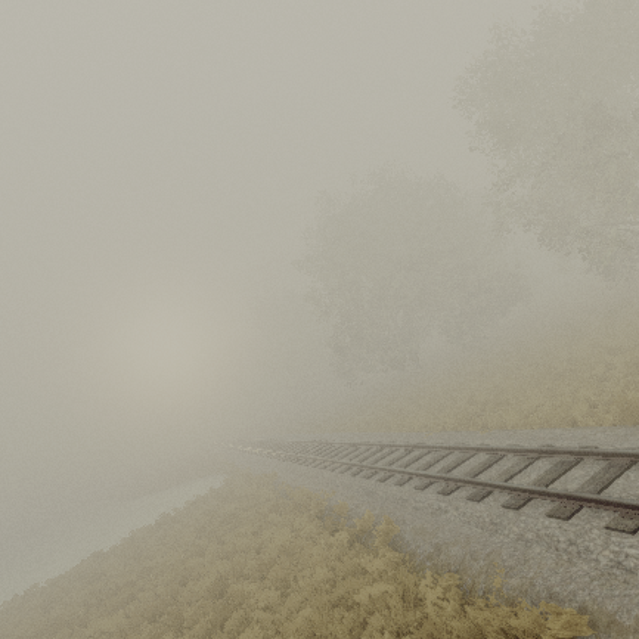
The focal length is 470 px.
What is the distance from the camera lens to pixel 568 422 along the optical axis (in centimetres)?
1297

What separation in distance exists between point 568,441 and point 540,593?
512 cm

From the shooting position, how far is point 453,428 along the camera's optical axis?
17844 millimetres

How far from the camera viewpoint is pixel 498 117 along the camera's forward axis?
24563 mm

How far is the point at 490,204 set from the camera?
1203 inches

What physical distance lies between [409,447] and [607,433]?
7.18 metres

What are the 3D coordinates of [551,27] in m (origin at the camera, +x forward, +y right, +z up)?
(23.67, 11.94, 14.93)

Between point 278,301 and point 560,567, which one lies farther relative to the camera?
point 278,301

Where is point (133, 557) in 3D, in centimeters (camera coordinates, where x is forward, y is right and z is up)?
(2218, -844, -1095)

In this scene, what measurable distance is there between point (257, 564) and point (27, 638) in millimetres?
10298

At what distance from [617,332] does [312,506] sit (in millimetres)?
15054

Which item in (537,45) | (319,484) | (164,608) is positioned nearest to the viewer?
(164,608)

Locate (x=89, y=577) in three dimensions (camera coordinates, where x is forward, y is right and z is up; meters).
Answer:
(21.85, -10.25, -11.66)

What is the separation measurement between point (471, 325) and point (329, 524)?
29194 mm

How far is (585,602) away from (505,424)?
1044 centimetres

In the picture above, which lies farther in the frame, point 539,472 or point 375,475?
point 375,475

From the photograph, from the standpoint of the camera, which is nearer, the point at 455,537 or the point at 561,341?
the point at 455,537

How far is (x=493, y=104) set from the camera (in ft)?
84.4

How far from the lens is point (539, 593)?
649 centimetres

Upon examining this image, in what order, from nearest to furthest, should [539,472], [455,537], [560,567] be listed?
1. [560,567]
2. [455,537]
3. [539,472]

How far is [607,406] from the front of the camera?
1253 centimetres
